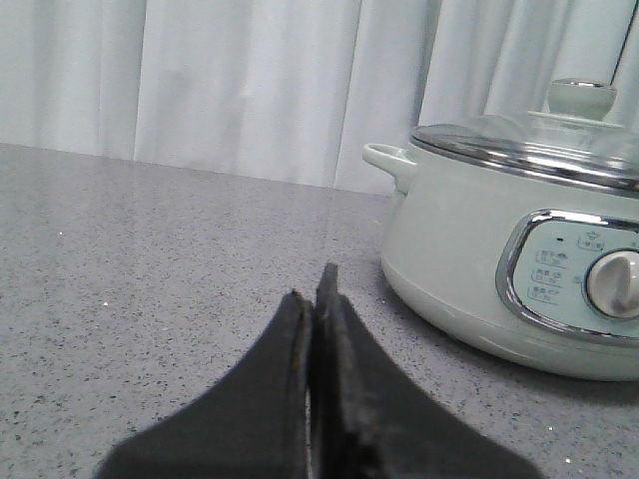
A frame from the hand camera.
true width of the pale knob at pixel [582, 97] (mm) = 25
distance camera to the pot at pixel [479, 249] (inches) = 12.3
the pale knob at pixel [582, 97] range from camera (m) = 0.361
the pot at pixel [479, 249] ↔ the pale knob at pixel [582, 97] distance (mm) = 149
